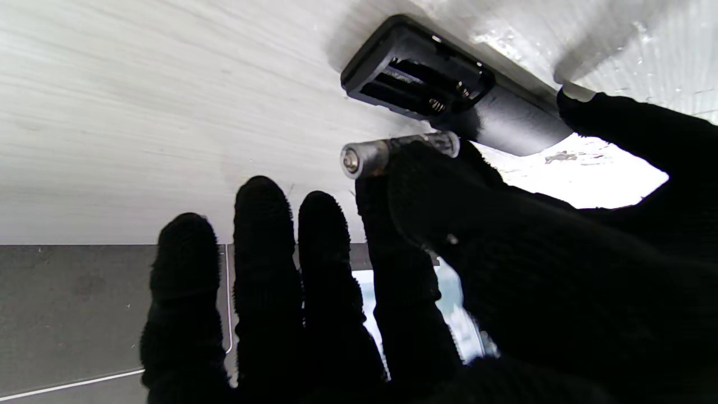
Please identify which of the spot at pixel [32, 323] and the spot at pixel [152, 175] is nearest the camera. The spot at pixel [152, 175]
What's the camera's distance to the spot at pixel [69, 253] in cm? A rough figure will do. 33 centimeters
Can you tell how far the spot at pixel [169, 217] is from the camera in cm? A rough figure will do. 28 centimeters
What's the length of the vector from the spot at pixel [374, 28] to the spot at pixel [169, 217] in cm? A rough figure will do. 26 centimeters
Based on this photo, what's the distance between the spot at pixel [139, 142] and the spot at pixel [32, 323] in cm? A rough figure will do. 30 centimeters
